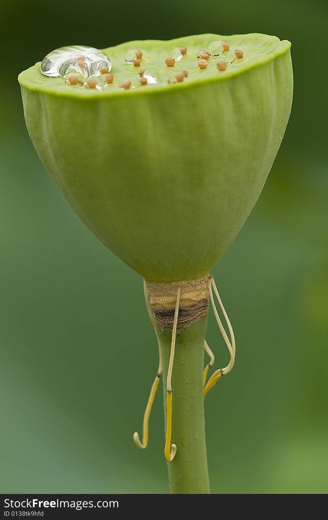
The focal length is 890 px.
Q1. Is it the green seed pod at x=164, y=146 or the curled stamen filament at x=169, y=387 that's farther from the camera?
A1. The curled stamen filament

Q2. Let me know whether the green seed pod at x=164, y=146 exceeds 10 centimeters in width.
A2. No

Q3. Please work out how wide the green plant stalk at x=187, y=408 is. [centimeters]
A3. Around 0.7 centimeters

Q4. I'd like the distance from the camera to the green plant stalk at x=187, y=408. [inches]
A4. Around 7.0 inches

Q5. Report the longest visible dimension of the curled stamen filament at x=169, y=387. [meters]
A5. Around 0.034 meters

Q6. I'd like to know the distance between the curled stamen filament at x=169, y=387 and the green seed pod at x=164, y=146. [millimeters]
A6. Around 48 millimeters

